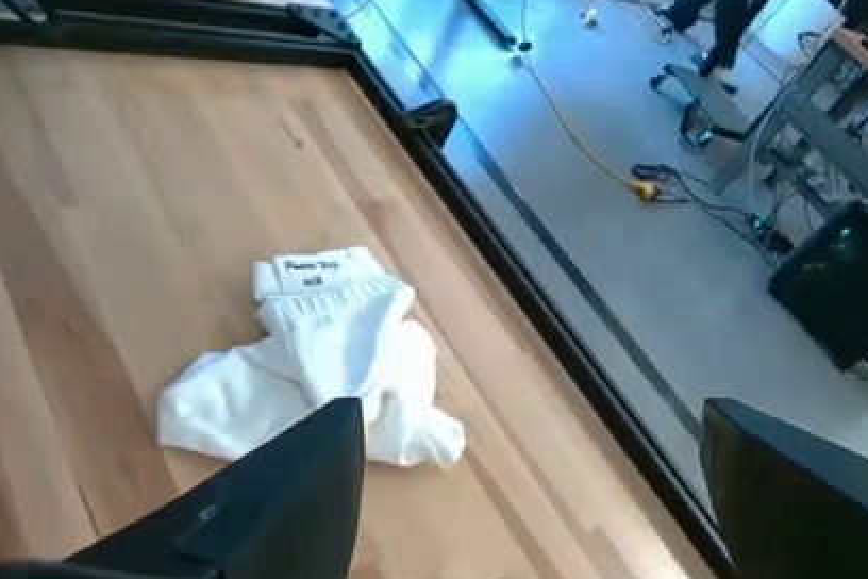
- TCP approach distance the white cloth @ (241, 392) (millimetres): 273
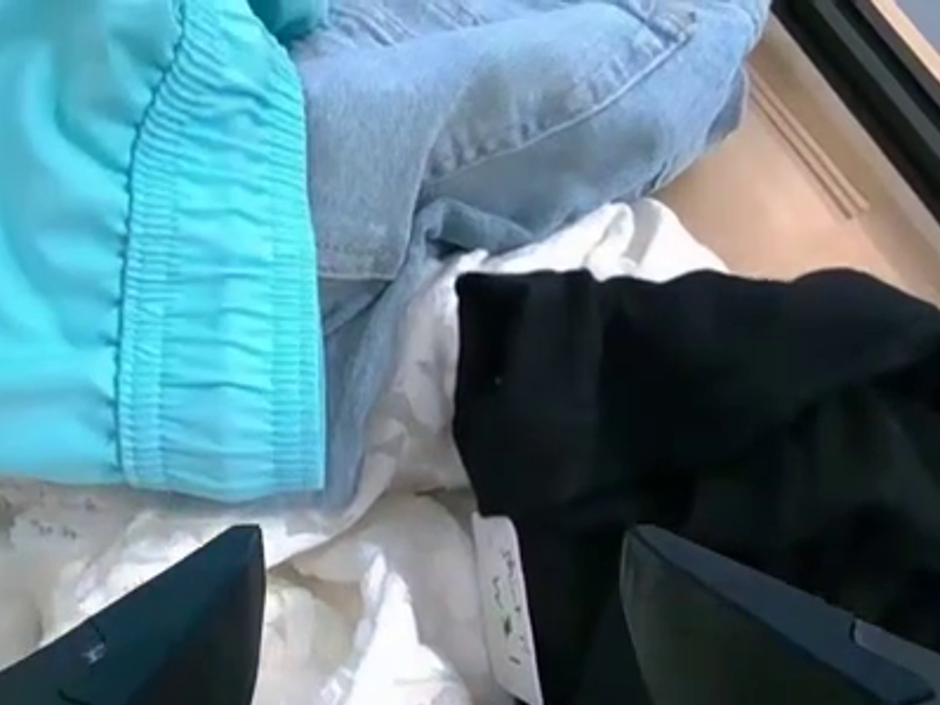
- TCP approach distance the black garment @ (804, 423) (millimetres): 82
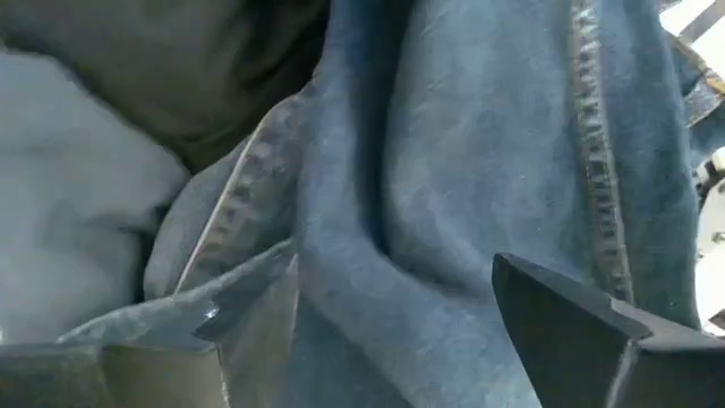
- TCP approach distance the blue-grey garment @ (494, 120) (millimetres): 48
